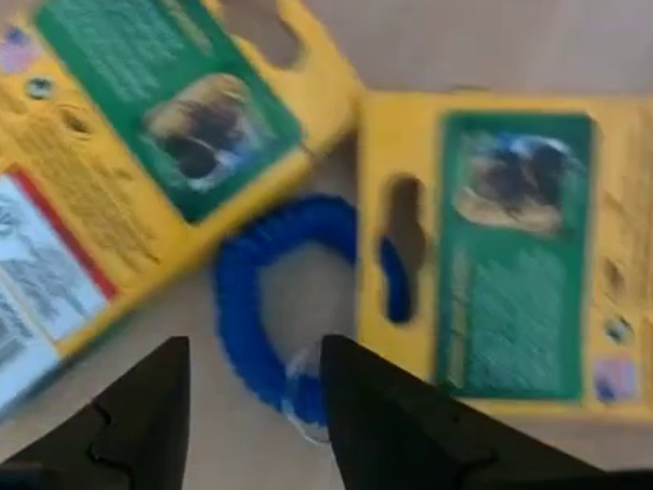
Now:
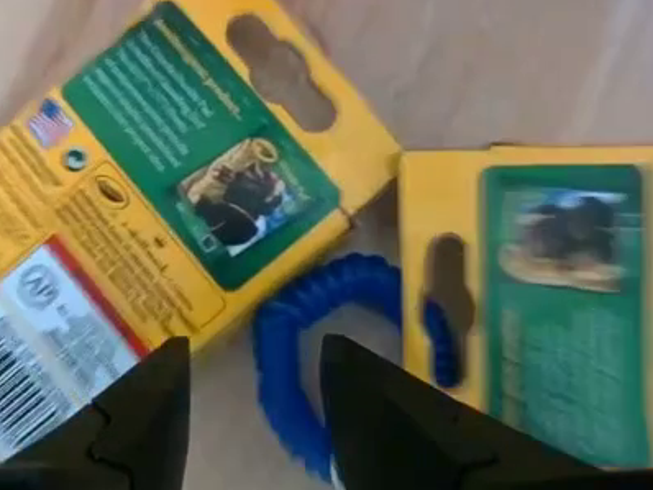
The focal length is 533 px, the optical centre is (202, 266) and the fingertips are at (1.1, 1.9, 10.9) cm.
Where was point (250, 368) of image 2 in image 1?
[209, 301]
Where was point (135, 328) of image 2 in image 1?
[96, 259]
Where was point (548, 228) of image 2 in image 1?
[501, 173]
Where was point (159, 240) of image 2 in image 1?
[124, 172]
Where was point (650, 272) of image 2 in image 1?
[592, 218]
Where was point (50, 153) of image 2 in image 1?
[13, 80]
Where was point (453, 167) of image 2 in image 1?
[415, 110]
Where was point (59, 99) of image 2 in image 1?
[24, 25]
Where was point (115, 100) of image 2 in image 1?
[82, 29]
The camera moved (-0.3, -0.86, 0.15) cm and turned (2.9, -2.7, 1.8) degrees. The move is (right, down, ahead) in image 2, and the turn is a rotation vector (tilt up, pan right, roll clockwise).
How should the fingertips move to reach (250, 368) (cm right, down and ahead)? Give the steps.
Same point in image 1: (209, 301)
Lens distortion: small
Corrected for the turn = (209, 301) rotated by (-2.9, 2.7, -1.8) degrees = (236, 328)
Parallax in y = 328 − 368 = -40 px
Pixels from centre = 328 − 266 = 62 px
Depth = (focal length × move down − pixels from centre × move ahead) / parallax = (533 × (-0.86) − 62 × 0.15) / (-40) = (-458.38 − 9.3) / (-40) = -467.68 / (-40) = 11.7 cm
Right of the camera = (x − centre x) × depth / focal length = (250 − 202) × 11.7 / 533 = 1.1 cm
Down from the camera = (y − centre y) × depth / focal length = (368 − 266) × 11.7 / 533 = 2.2 cm
From the fingertips = (right, down, depth) − fingertips = (1.1, 2.2, 11.7) − (1.1, 1.9, 10.9) = (0.0, 0.3, 0.8) cm
Would closing now pinch that exact spot? maybe
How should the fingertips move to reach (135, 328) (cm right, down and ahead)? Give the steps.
Same point in image 1: (96, 259)
Lens distortion: small
Corrected for the turn = (96, 259) rotated by (-2.9, 2.7, -1.8) degrees = (122, 289)
Parallax in y = 289 − 328 = -39 px
Pixels from centre = 289 − 266 = 23 px
Depth = (focal length × move down − pixels from centre × move ahead) / parallax = (533 × (-0.86) − 23 × 0.15) / (-39) = (-458.38 − 3.45) / (-39) = -461.83 / (-39) = 11.8 cm
Right of the camera = (x − centre x) × depth / focal length = (135 − 202) × 11.8 / 533 = -1.5 cm
Down from the camera = (y − centre y) × depth / focal length = (328 − 266) × 11.8 / 533 = 1.4 cm
From the fingertips = (right, down, depth) − fingertips = (-1.5, 1.4, 11.8) − (1.1, 1.9, 10.9) = (-2.6, -0.5, 0.9) cm
Would closing now pinch that exact spot? maybe
